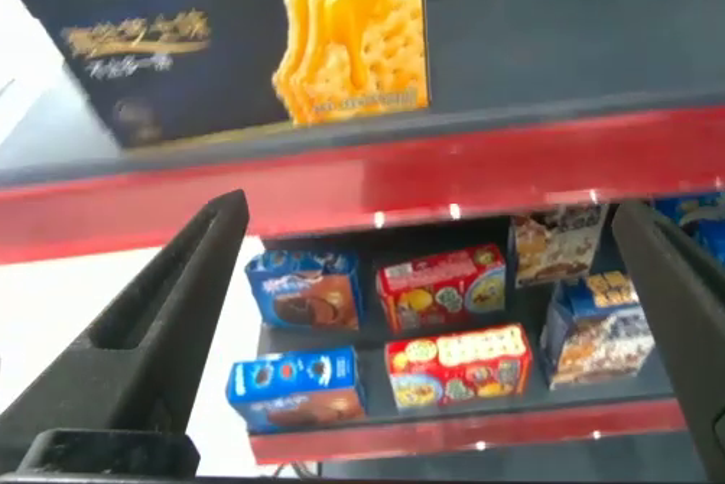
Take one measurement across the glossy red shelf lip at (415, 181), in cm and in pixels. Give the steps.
Real span ≈ 4.1 cm
Opposite edges: (411, 139), (420, 220)
Span in the image = √((420 - 411)² + (220 - 139)²) = 81 px
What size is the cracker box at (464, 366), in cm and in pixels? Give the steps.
Real span ≈ 14.0 cm
Opposite edges: (390, 377), (530, 357)
Span in the image = √((530 - 390)² + (377 - 357)²) = 141 px
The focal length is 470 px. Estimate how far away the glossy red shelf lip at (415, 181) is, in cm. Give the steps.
Distance from the camera = focal length · real span / span in the image = 470 · 4.1 / 81 = 23.8 cm
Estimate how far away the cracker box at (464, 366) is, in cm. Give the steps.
Distance from the camera = focal length · real span / span in the image = 470 · 14.0 / 141 = 46.7 cm
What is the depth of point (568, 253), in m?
0.56
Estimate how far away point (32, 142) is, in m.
0.24
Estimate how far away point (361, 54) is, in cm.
21.5
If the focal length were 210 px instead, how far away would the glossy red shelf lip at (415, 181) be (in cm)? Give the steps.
Distance from the camera = focal length · real span / span in the image = 210 · 4.1 / 81 = 10.6 cm
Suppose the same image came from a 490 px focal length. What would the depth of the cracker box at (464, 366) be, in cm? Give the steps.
Distance from the camera = focal length · real span / span in the image = 490 · 14.0 / 141 = 48.7 cm
